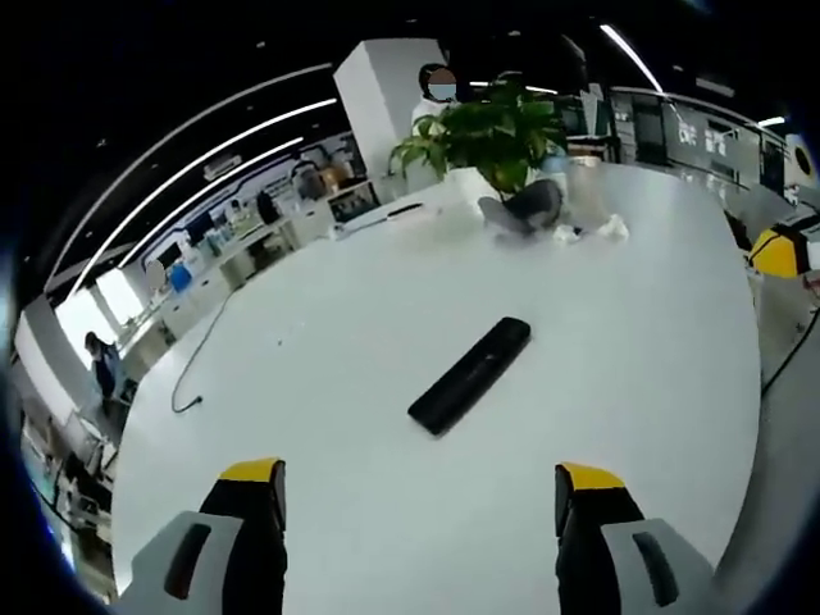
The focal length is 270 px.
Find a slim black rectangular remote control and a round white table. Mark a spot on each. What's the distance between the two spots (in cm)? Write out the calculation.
Slim black rectangular remote control: at (470, 374), depth: about 24.6 cm
Round white table: at (641, 372), depth: about 19.3 cm
Difference in the image plane: about 16.1 cm
Depth difference = 24.6 - 19.3 = 5.3 cm
Total distance = sqrt(difference in the image plane^2 + depth difference^2) = sqrt(16.1^2 + 5.3^2) = 16.9 cm
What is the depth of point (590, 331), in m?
0.250
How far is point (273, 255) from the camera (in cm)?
301.5
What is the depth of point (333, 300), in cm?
46.4
